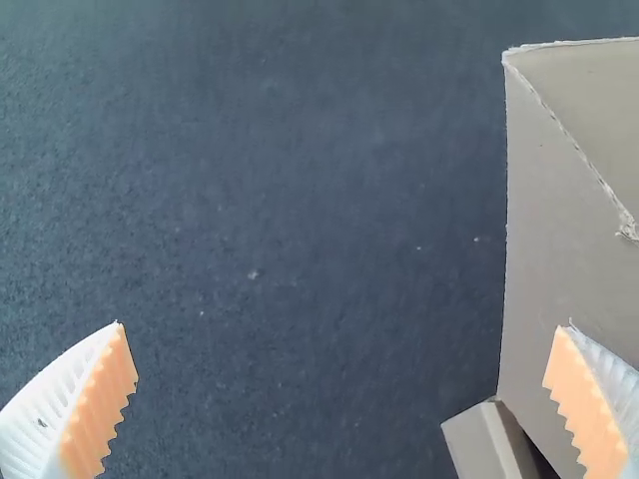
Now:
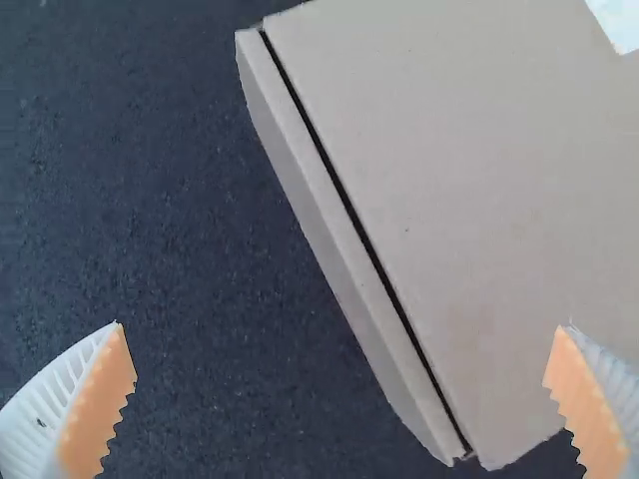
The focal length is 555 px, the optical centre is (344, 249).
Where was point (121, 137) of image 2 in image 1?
[331, 417]
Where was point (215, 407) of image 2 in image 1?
out of view
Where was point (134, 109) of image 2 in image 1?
[344, 396]
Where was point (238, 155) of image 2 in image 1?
[427, 445]
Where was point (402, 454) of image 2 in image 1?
out of view
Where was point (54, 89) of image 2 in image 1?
[267, 360]
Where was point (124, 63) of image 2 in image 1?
[336, 354]
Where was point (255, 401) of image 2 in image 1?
out of view
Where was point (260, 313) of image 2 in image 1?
out of view
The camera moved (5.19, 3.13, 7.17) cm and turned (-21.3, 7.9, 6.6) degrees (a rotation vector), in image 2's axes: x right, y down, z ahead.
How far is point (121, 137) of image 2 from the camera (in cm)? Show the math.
Same point in image 1: (331, 417)
Lens distortion: too large to triangulate
Estimated depth ~ 20.7 cm
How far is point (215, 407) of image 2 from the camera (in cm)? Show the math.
Same point in image 1: out of view, so can't triangulate
Estimated depth ~ 21.1 cm
